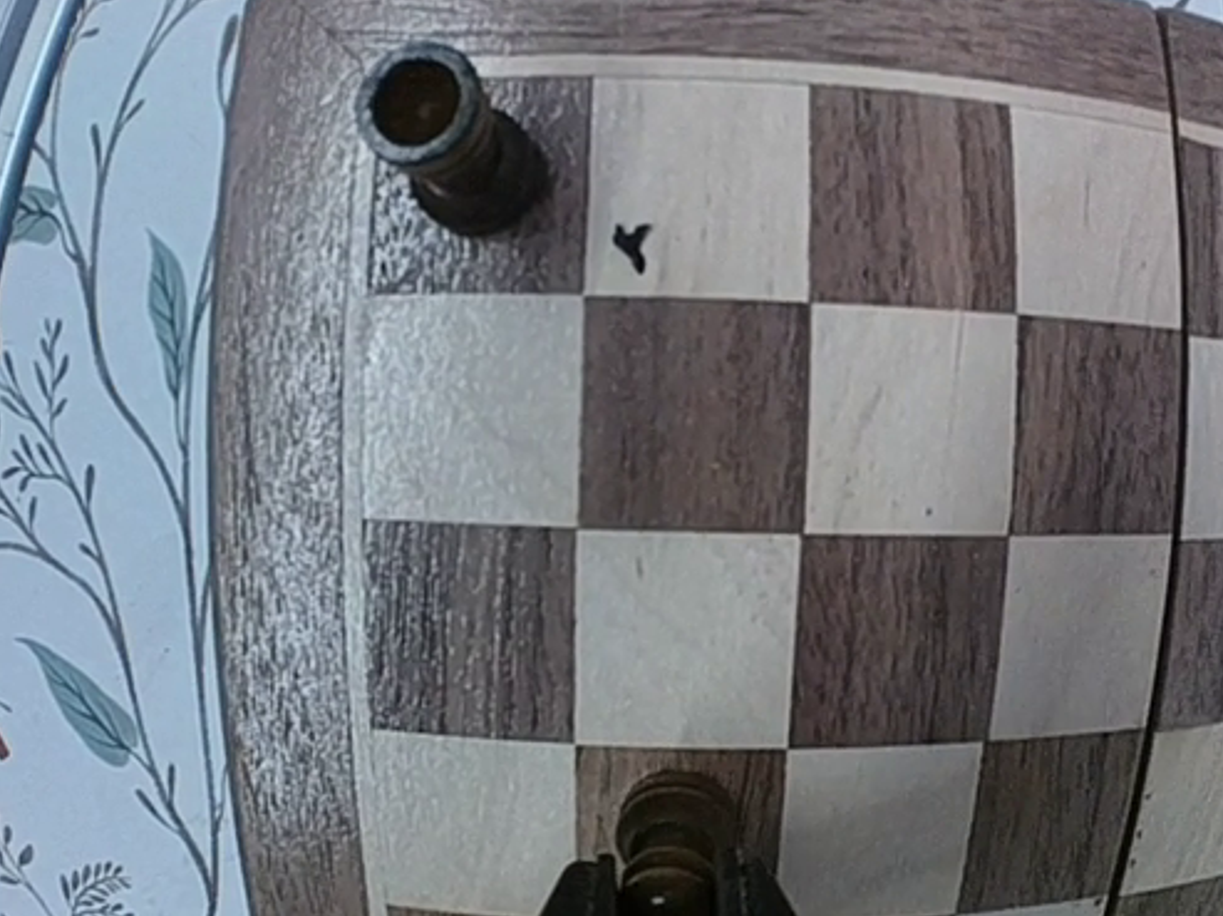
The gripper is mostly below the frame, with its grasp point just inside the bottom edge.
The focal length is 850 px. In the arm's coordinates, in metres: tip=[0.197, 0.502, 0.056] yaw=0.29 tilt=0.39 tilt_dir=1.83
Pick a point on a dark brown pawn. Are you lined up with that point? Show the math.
Dark brown pawn: at (678, 817)
Where the gripper would land: (660, 818)
Gap right in the picture ≈ 0.002 m
Gap up in the picture ≈ 0.006 m
Picture right, in the arm's axes = (cos(yaw), sin(yaw)) = (cos(0.29), sin(0.29)) = (0.958, 0.286)
Picture up, in the arm's axes = (-sin(yaw), cos(yaw)) = (-0.286, 0.958)
Move = gap right · picture right + gap up · picture up = 0.002 · (0.958, 0.286) + 0.006 · (-0.286, 0.958) = (0.000, 0.006) m
Target = tip + move = (0.197, 0.502) + (0.000, 0.006) = (0.197, 0.508) m
Distance to move = √(0.000² + 0.006²) = 0.006 m
Lined up (within 0.02 m)? 0.006 < 0.02, so yes
